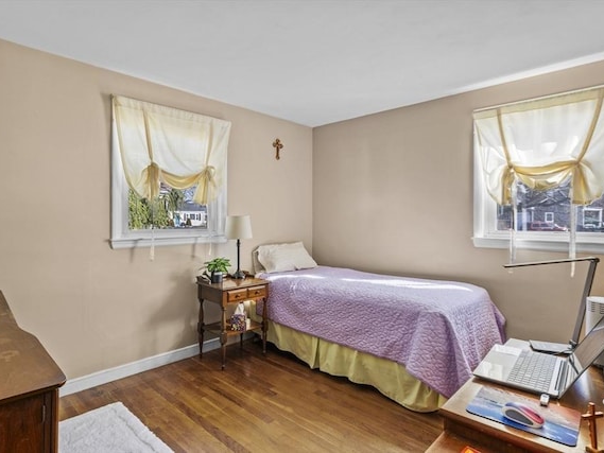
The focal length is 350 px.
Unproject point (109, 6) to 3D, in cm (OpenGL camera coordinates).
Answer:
(-104, 118, -189)

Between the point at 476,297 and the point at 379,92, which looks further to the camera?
the point at 379,92

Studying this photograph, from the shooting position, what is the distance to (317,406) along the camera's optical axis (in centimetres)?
244

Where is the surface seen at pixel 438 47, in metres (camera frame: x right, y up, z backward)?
(0.90, 1.18, -2.35)

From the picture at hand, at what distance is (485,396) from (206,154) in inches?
112

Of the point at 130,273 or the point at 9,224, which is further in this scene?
the point at 130,273

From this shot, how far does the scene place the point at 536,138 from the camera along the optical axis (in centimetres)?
277

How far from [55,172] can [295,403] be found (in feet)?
7.70

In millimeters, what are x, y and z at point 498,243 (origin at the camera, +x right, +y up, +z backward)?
(1621, -140, -2965)

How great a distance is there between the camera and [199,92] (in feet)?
10.5

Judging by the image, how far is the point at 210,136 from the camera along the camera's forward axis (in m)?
3.30

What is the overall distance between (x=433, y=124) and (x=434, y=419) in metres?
2.46

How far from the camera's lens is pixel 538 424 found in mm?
1001

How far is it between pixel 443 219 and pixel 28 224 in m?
3.29

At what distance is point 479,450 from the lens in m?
1.01

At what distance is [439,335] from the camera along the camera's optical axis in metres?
2.26

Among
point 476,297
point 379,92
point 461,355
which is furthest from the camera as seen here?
point 379,92

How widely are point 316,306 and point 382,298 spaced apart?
23.8 inches

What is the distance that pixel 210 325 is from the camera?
325 cm

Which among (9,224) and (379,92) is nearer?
(9,224)

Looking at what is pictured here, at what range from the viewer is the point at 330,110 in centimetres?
372

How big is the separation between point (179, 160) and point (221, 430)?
2.13 meters

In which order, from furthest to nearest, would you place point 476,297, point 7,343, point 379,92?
point 379,92
point 476,297
point 7,343
